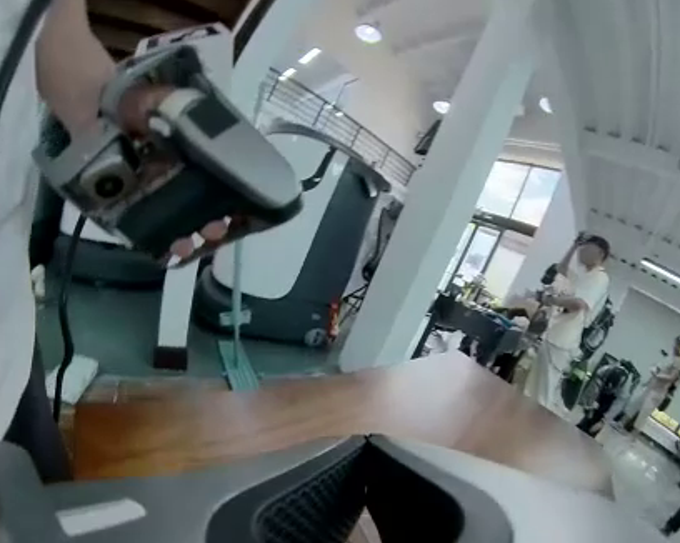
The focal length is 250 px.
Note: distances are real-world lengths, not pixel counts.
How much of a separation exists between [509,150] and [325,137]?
22.223ft

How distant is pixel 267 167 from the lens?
0.421 feet

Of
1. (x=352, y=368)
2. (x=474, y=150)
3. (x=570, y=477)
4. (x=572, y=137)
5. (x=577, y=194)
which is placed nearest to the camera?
(x=570, y=477)

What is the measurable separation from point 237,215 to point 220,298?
112.8 cm

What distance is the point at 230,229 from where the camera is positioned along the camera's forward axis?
0.16 meters

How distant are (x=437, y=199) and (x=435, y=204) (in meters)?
0.02

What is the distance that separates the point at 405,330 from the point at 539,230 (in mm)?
5430

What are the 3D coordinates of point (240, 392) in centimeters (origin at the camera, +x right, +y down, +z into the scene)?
(-14.1, 16.2, 31.4)

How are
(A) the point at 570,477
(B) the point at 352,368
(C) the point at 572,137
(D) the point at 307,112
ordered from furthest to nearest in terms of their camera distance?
(D) the point at 307,112 → (C) the point at 572,137 → (B) the point at 352,368 → (A) the point at 570,477

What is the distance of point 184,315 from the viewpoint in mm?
823

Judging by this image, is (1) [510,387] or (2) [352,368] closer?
(1) [510,387]

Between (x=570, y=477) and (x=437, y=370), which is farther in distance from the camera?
(x=437, y=370)

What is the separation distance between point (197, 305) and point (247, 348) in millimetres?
354

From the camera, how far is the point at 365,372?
0.48 metres

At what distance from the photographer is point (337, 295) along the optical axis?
1388 millimetres

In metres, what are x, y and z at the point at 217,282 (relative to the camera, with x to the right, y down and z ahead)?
(-0.618, 0.042, 1.223)

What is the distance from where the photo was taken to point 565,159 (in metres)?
1.97

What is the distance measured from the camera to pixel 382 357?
1.12 m

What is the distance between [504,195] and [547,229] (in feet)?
5.13

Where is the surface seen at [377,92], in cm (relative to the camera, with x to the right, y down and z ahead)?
(85.8, -468.6, 593.8)

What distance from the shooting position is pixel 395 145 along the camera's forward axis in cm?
684.4

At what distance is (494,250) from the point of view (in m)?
5.52

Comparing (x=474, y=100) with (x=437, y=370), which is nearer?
(x=437, y=370)
